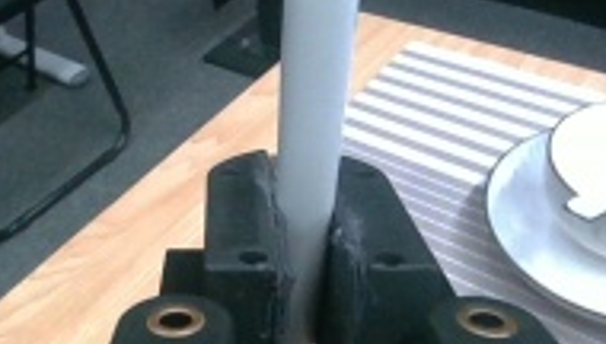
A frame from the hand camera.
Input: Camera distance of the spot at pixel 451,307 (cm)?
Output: I'd say 7.7 centimeters.
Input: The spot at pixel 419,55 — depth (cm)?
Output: Roughly 65.9 centimeters from the viewpoint.
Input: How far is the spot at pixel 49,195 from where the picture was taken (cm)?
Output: Around 140.8 centimeters.
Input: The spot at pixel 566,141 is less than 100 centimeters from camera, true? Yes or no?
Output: yes
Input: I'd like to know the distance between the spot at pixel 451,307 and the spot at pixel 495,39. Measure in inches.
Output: I'd say 64.6 inches.
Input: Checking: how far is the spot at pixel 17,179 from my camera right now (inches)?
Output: 58.4 inches, roughly.
